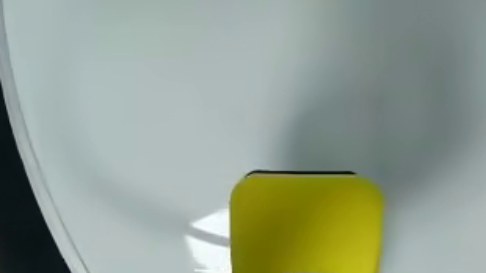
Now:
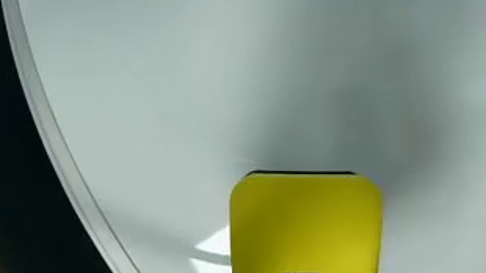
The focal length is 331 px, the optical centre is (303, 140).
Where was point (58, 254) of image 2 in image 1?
[32, 250]
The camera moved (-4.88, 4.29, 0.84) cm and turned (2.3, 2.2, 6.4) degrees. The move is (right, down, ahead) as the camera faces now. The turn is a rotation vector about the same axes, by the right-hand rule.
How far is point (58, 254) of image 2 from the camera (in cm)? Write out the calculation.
Match in image 1: (32, 250)
Lens distortion: too large to triangulate
Depth by eye ≈ 16.6 cm
